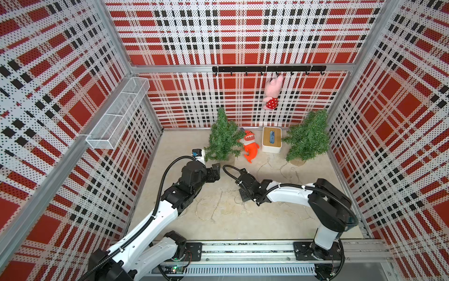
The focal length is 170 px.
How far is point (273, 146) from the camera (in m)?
1.065
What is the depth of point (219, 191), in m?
0.936
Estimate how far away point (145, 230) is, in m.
0.453
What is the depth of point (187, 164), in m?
0.585
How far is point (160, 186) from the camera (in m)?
0.580
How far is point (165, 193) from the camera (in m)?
0.556
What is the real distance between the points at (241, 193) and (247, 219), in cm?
14.2
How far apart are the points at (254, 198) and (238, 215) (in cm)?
24.5
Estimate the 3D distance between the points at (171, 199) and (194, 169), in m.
0.116
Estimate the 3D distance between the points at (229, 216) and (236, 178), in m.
0.271
